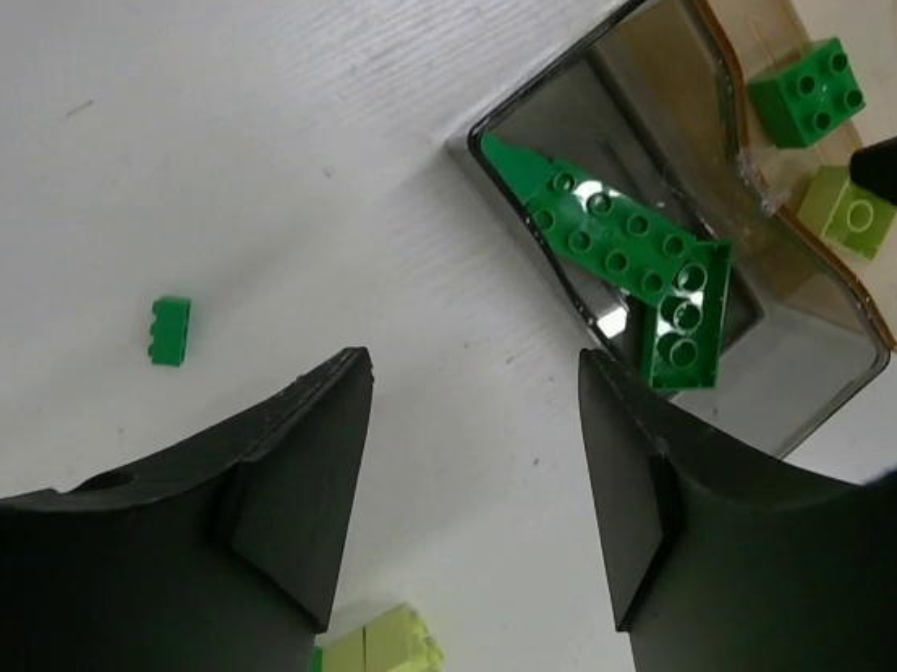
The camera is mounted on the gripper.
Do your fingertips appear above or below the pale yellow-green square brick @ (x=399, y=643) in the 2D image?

In the 2D image, the fingertips are above the pale yellow-green square brick @ (x=399, y=643).

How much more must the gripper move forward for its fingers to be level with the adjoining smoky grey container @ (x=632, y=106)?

Moving straight along its axis, the tool tip reaches the level of the adjoining smoky grey container @ (x=632, y=106) after 135 mm.

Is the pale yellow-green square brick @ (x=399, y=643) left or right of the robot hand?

To line up with the pale yellow-green square brick @ (x=399, y=643), the gripper must shift left.

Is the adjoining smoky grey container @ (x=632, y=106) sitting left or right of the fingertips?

The adjoining smoky grey container @ (x=632, y=106) lies to the gripper's right.

